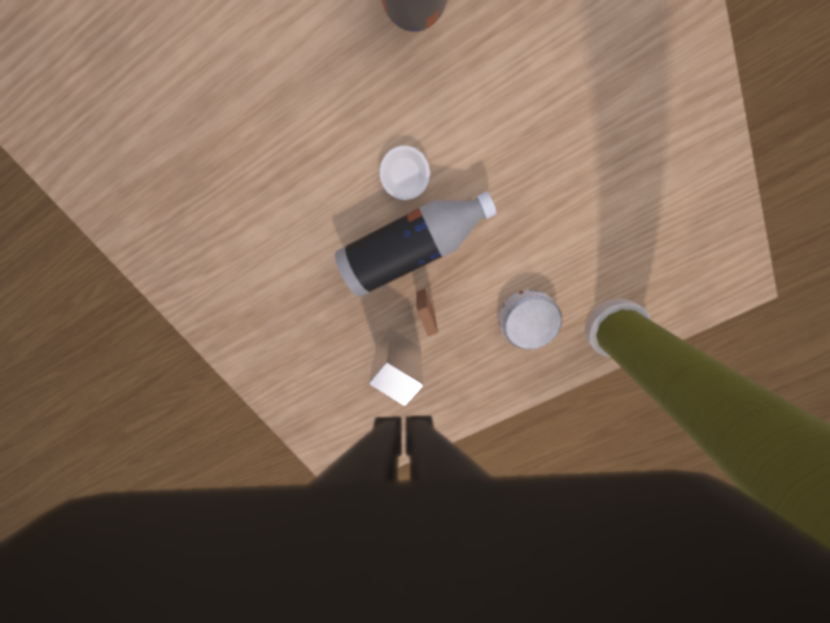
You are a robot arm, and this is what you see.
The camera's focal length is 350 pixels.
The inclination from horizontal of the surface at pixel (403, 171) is 0°.
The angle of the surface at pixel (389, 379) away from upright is 90°.
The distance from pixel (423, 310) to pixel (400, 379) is 94 millimeters.
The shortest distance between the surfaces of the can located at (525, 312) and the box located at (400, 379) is 125 millimeters.
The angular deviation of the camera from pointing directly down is 23°.
